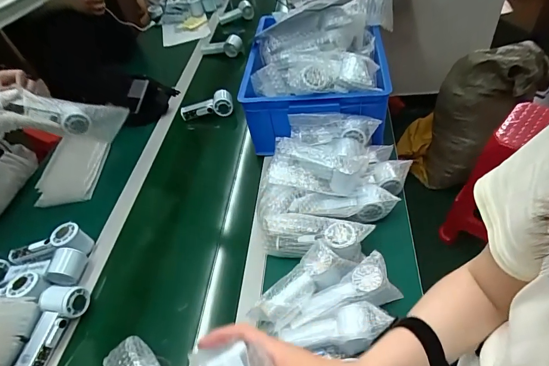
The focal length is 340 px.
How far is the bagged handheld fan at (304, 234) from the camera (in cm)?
67.4
